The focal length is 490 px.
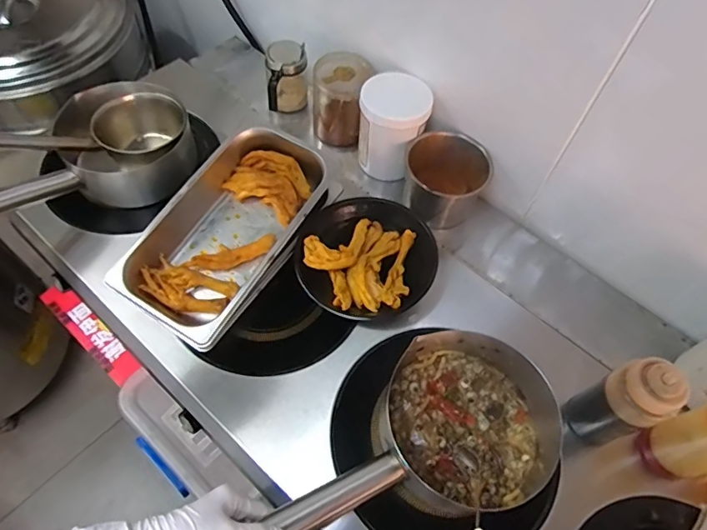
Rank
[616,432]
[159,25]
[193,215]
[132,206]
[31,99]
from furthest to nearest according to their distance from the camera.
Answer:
[159,25] → [31,99] → [132,206] → [193,215] → [616,432]

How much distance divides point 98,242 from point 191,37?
0.720m

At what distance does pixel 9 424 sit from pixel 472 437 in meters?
1.430

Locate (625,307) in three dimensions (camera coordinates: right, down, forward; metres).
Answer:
(0.432, 0.068, 0.770)

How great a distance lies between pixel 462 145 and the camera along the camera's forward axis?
30.97 inches

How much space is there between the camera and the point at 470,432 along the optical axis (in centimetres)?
61.5

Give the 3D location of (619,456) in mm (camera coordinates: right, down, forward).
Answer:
(393, 282, 716)

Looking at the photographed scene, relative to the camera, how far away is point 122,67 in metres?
0.989

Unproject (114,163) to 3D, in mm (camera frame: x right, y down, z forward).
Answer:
(-385, -163, 781)

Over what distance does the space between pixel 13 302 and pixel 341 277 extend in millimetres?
973

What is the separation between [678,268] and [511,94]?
0.459 m

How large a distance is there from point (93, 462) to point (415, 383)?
1.181m

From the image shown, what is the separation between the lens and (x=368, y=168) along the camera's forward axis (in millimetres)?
848

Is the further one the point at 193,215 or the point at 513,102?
the point at 513,102

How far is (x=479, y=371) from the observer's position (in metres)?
0.660

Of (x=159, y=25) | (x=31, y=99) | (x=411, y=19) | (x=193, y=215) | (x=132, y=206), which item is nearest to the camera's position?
(x=193, y=215)

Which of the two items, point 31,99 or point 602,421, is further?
point 31,99

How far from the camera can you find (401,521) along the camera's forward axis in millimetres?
879

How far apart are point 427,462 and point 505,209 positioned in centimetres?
46.4

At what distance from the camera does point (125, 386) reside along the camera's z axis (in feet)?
2.887

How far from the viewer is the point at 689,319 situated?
0.732 metres

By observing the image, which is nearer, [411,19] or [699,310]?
[699,310]

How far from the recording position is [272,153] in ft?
2.444
